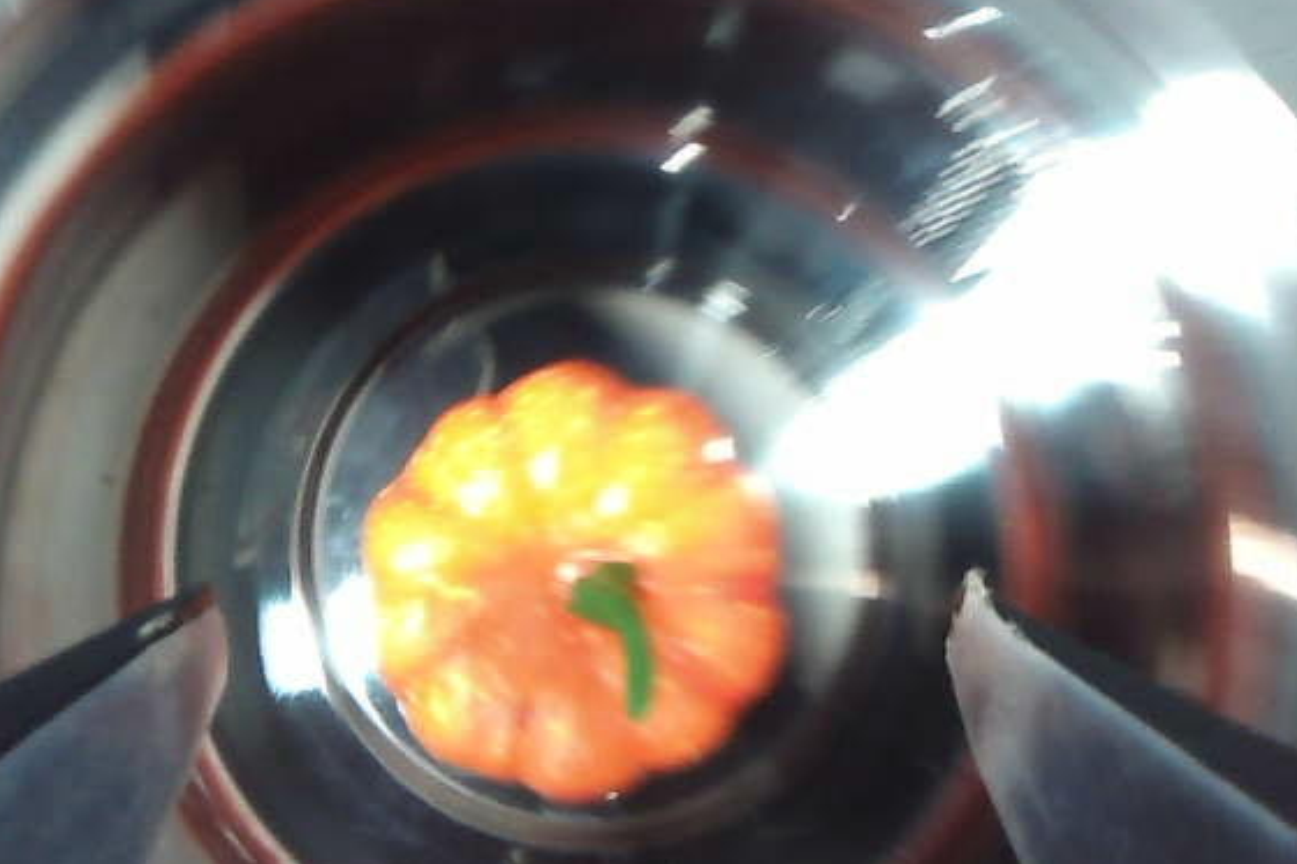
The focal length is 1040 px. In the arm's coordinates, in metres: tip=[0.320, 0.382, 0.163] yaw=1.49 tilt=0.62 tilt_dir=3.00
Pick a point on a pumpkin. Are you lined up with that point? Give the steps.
Pumpkin: at (573, 580)
Going straight down, the gripper lands at: (573, 632)
Error right in the image ≈ -0.001 m
Error up in the image ≈ 0.009 m
Image right, in the arm's axes = (cos(yaw), sin(yaw)) = (cos(1.49), sin(1.49)) = (0.081, 0.997)
Image up, in the arm's axes = (-sin(yaw), cos(yaw)) = (-0.997, 0.081)
Move = error right · image right + error up · image up = -0.001 · (0.081, 0.997) + 0.009 · (-0.997, 0.081) = (-0.009, 0.000) m
Goal = tip + move = (0.320, 0.382) + (-0.009, 0.000) = (0.311, 0.382) m
Length of the move = √((-0.009)² + 0.000²) = 0.009 m
Lined up (within 0.02 m)? 0.009 < 0.02, so yes
